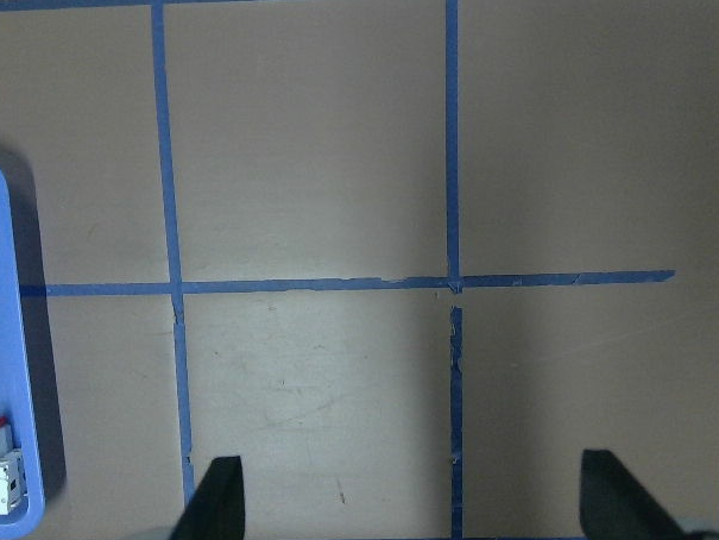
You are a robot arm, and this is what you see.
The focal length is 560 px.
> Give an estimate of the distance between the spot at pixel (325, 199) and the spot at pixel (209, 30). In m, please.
about 0.161 m
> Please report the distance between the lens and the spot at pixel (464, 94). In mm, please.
about 443 mm
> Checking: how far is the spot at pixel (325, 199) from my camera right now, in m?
about 0.460 m
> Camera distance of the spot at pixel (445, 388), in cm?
about 48.0 cm
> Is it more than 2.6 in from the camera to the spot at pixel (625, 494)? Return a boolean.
true
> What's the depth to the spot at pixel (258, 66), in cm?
about 44.5 cm
